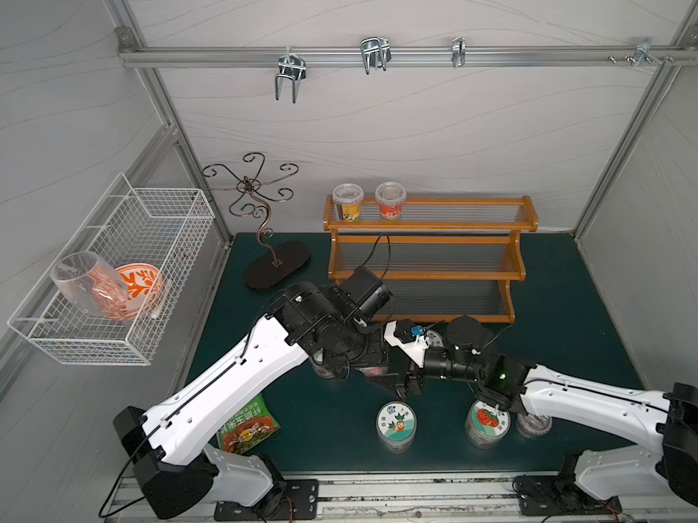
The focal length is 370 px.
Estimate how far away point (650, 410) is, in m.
0.460
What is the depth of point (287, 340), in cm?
43.4
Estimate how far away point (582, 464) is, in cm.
65.9
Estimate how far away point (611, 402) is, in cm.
49.7
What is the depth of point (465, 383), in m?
0.608
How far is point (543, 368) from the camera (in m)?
0.580
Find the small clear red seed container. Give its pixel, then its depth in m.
(391, 196), 0.835 m
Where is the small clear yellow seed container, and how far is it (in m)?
(347, 197), 0.824 m
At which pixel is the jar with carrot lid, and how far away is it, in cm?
(396, 420), 77.4 cm
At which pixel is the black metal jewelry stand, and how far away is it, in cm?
(262, 273), 113.0 cm
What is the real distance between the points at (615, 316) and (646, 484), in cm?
67.5
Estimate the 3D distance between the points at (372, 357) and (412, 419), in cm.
26.2
